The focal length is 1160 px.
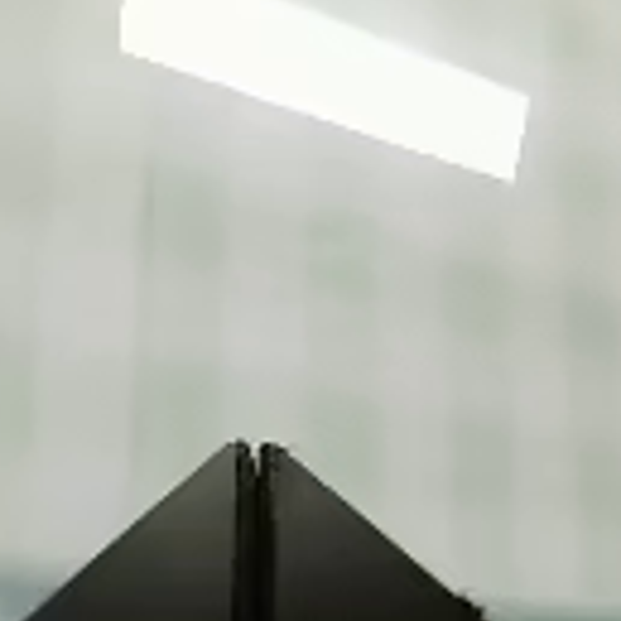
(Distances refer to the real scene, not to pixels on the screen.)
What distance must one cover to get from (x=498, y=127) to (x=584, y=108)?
0.068 metres

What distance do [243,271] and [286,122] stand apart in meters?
0.072

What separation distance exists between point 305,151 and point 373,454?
131mm

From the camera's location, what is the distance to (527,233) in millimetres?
562

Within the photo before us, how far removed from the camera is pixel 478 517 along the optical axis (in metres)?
0.506

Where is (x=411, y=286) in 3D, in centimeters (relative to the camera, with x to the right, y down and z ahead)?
(4.5, -1.1, 51.4)

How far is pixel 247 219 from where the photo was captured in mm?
470

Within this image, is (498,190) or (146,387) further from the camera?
(498,190)

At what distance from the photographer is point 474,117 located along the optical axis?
558 mm

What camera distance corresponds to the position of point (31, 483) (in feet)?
1.297

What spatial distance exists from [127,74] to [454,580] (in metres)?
0.249

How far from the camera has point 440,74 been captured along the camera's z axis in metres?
0.554

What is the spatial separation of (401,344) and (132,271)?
13.0 cm

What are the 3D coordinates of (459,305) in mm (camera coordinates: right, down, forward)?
(68, -2, 527)

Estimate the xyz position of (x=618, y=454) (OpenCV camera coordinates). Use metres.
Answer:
(0.149, 0.070, 0.564)

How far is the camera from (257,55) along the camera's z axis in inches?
19.27

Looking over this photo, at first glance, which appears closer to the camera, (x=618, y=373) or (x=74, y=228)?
(x=74, y=228)

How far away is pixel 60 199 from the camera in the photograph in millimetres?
423

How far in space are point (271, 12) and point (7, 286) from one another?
0.573ft

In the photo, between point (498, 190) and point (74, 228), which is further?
point (498, 190)

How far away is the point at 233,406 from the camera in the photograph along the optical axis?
0.448 m
